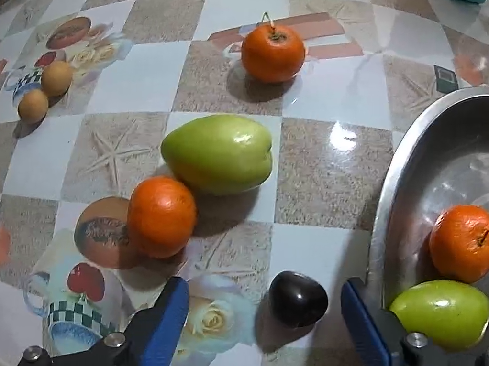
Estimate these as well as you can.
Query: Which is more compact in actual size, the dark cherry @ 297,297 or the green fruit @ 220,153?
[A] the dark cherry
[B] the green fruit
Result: [A] the dark cherry
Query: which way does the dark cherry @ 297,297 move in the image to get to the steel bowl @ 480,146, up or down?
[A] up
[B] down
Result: [A] up
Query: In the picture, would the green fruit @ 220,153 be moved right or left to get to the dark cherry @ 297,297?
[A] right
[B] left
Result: [A] right
